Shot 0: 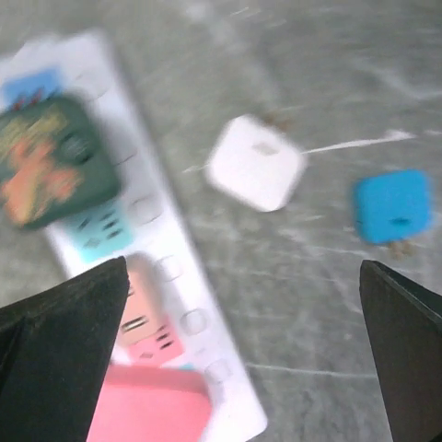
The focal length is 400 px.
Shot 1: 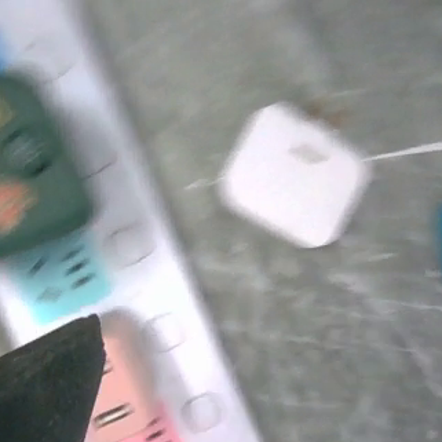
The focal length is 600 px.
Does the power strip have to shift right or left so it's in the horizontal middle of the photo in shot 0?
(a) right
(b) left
(a)
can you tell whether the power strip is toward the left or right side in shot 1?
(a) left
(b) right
(a)
